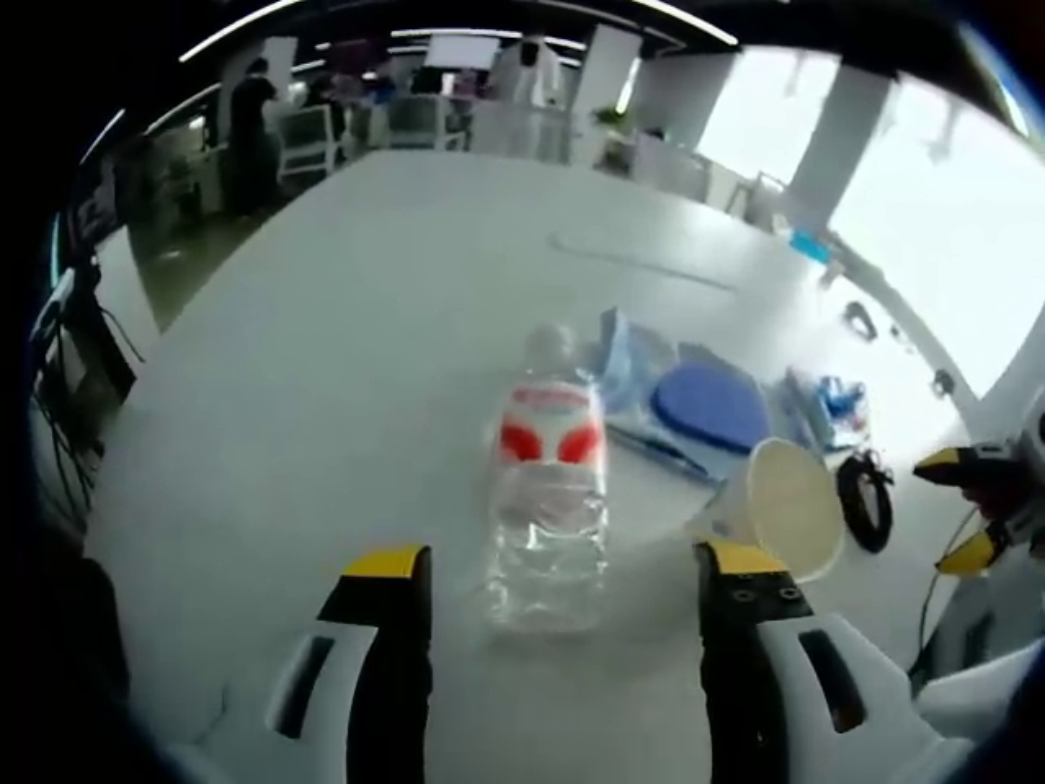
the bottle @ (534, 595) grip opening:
4.7 cm.
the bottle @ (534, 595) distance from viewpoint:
15.0 cm.
